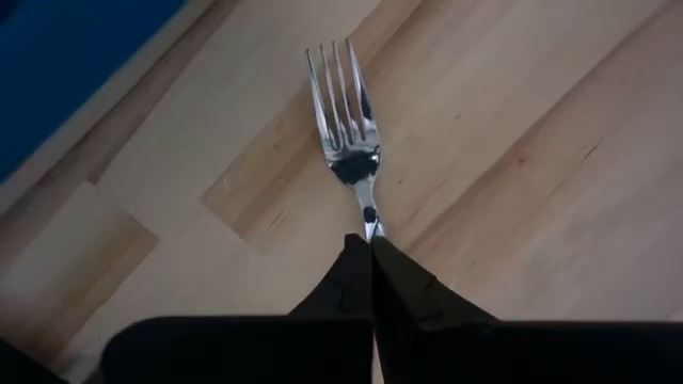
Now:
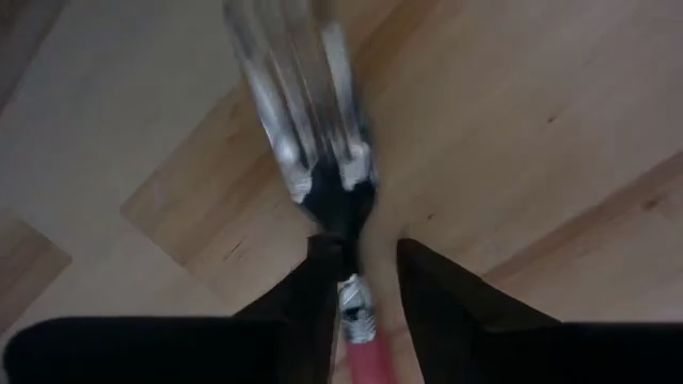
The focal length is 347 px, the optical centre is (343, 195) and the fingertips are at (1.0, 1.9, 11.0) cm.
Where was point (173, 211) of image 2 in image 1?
[236, 196]
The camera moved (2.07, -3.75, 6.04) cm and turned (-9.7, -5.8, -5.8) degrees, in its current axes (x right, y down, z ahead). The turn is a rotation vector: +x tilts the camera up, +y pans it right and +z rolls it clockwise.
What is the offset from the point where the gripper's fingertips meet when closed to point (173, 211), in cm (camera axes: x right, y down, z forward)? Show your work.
Same point in image 1: (236, 196)
Lens distortion: small
Without the rotation = (236, 196) rotated by (9.7, 5.8, 5.8) degrees = (275, 128)
Shift in x = 275 - 173 = 102 px
Pixels from centre = 275 - 343 = -68 px
Depth = (focal length * move right - pixels from centre * move ahead) / shift = (347 * 2.07 - (-68) * 6.04) / 102 = (718.29 - (-410.72)) / 102 = 1129.01 / 102 = 11.1 cm
Right of the camera = (x - centre x) * depth / focal length = (173 - 343) * 11.1 / 347 = -5.4 cm
Down from the camera = (y - centre y) * depth / focal length = (211 - 195) * 11.1 / 347 = 0.5 cm
From the fingertips = (right, down, depth) - fingertips = (-5.4, 0.5, 11.1) - (1.0, 1.9, 11.0) = (-6.4, -1.4, 0.1) cm
Between the fingers? no
